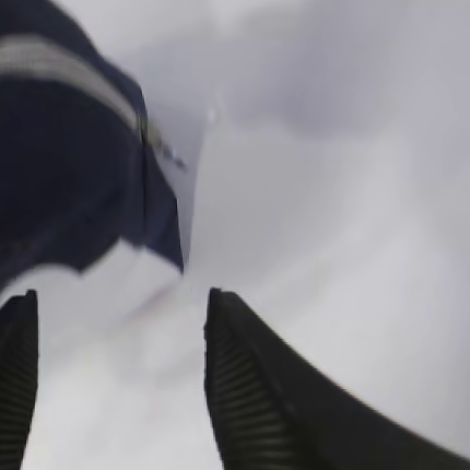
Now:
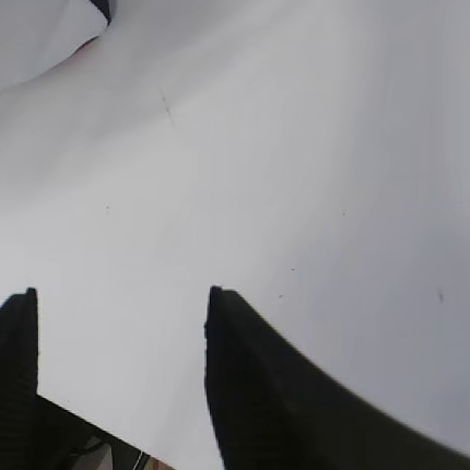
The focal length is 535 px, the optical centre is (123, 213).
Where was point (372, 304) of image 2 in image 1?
out of view
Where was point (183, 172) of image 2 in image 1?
hidden
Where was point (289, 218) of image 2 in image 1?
out of view
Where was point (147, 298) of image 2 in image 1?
out of view
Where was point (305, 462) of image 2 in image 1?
on the gripper
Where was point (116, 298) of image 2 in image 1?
out of view
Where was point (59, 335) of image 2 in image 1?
out of view
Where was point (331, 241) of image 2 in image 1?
out of view
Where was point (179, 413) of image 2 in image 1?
out of view
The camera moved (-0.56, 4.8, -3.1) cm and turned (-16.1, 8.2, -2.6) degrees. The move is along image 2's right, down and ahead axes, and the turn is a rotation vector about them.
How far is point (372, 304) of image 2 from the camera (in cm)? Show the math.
In image 1: out of view, so can't triangulate
Estimated depth ≈ 34.0 cm
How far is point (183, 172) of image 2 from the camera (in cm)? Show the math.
In image 1: hidden, so can't triangulate
Estimated depth ≈ 35.6 cm
